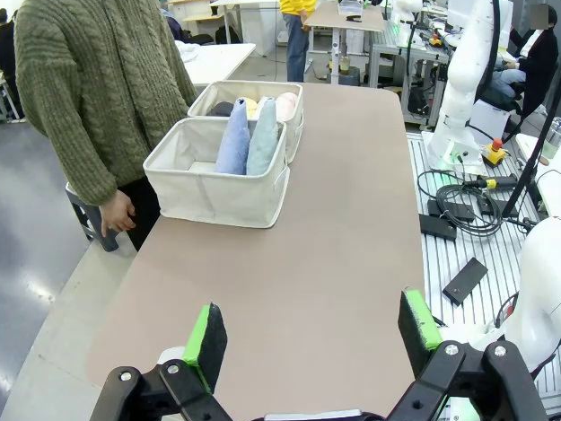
Comparing pixel 26,319 and pixel 182,161, the smaller distance from the camera belongs to pixel 182,161.
Seen from the camera, pixel 321,64 lies at a depth of 385cm.
The range from the camera to pixel 170,330 is 54cm.
